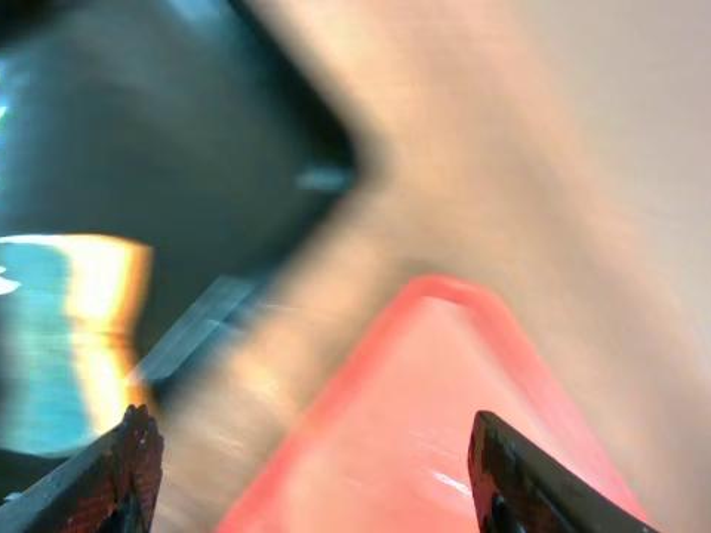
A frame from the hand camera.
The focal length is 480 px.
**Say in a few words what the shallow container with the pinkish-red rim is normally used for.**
Holding or sorting items

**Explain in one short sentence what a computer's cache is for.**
A cache keeps frequently used data close at hand so it can be accessed faster.

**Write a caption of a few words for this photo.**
Gripper above two blurry trays

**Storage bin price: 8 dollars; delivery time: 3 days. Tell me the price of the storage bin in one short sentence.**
The storage bin costs 8 dollars.

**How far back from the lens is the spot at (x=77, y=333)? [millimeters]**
221

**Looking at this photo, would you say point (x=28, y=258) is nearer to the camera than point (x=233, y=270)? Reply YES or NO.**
YES

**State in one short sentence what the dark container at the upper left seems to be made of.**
It seems to be made of dark plastic.

